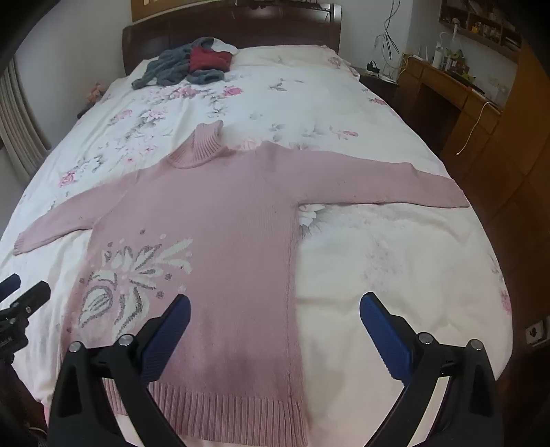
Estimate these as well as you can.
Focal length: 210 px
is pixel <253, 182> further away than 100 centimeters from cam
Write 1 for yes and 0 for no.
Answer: 0
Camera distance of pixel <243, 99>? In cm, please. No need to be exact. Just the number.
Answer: 66
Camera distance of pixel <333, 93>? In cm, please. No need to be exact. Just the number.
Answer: 70
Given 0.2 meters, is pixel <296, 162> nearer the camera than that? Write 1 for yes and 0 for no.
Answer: 0
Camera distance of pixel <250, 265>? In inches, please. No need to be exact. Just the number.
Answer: 12
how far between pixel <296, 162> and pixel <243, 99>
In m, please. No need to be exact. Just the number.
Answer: 0.44
